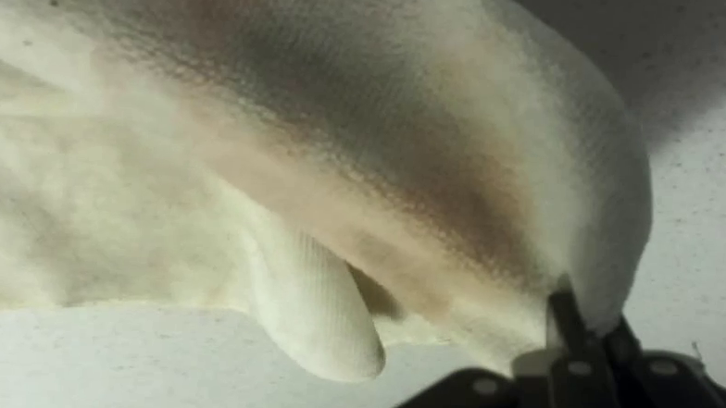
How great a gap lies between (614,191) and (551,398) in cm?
5.8

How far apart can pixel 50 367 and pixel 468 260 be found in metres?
0.30

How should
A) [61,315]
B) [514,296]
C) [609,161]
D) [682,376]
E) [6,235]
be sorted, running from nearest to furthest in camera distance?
[682,376]
[609,161]
[514,296]
[6,235]
[61,315]

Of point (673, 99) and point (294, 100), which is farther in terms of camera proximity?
point (673, 99)

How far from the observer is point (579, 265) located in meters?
0.16

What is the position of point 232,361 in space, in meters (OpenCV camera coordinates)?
(-0.071, 0.087, 0.382)

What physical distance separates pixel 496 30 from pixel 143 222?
0.15 metres

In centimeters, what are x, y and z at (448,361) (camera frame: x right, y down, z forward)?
(4.9, 9.1, 38.3)

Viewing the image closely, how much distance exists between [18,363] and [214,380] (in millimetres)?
99

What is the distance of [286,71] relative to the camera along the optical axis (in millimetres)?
163

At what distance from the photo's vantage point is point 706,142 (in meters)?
0.23

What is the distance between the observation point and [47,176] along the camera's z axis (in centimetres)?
23.3

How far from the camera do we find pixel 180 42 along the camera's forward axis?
16.2cm

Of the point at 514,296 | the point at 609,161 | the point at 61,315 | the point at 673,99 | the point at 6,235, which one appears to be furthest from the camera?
the point at 61,315

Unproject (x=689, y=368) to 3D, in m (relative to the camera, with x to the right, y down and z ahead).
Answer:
(0.061, 0.031, 0.120)

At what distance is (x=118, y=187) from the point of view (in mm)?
236

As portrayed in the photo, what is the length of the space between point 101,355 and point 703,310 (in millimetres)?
317

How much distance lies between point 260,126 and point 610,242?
0.285 feet

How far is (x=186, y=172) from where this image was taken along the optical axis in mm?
226

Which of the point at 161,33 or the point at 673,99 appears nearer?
the point at 161,33

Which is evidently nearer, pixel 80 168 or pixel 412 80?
pixel 412 80

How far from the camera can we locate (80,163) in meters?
0.23

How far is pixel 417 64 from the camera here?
0.524 ft
